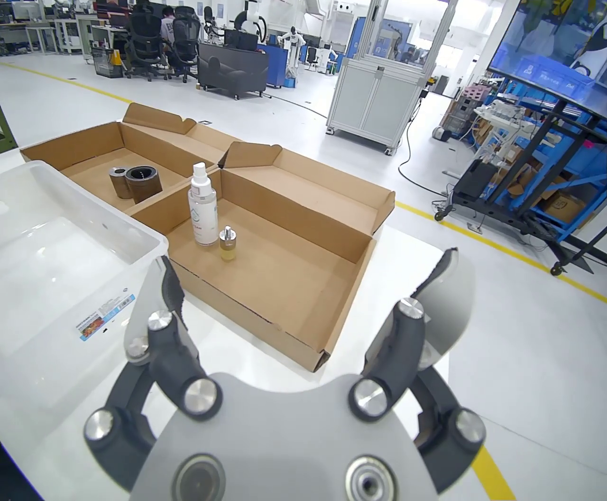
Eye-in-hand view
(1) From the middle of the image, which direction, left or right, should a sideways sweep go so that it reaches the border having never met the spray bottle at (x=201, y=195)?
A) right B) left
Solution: A) right
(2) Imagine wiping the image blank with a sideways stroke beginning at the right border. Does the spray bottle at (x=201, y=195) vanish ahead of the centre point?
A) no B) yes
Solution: A) no
